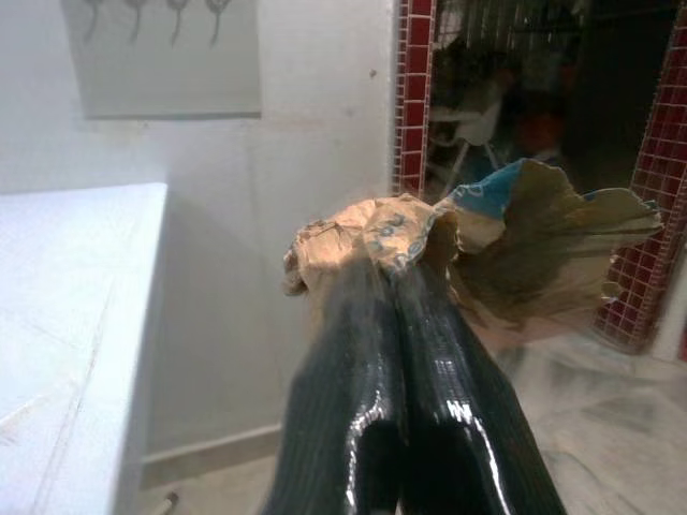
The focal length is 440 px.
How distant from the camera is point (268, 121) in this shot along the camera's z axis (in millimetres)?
872

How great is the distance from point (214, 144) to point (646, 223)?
845mm

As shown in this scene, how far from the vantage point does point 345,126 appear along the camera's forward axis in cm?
92.3

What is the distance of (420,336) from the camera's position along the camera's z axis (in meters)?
0.068

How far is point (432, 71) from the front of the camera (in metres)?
0.911

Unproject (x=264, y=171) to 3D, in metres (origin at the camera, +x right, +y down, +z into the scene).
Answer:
(-0.167, -0.166, 0.903)

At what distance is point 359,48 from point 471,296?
863mm

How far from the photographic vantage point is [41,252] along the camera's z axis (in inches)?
20.47

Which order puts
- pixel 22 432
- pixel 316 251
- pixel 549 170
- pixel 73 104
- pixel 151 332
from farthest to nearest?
pixel 73 104
pixel 151 332
pixel 22 432
pixel 316 251
pixel 549 170

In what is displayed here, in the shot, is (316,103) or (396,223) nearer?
(396,223)

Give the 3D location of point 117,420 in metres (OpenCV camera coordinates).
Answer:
(-0.138, 0.103, 0.260)

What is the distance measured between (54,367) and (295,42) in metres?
0.729

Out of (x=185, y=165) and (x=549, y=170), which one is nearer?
(x=549, y=170)

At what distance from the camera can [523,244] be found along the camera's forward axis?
0.119 meters

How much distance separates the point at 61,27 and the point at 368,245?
859mm

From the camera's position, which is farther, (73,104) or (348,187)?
(348,187)

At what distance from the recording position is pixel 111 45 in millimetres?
747

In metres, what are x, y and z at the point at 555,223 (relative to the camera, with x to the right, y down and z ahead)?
(0.056, -0.007, 0.114)

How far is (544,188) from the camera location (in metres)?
0.108

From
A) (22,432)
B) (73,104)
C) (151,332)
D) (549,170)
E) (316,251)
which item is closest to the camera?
(549,170)

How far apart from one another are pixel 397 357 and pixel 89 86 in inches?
34.93

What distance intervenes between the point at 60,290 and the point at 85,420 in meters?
0.215

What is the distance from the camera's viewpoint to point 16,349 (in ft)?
1.077
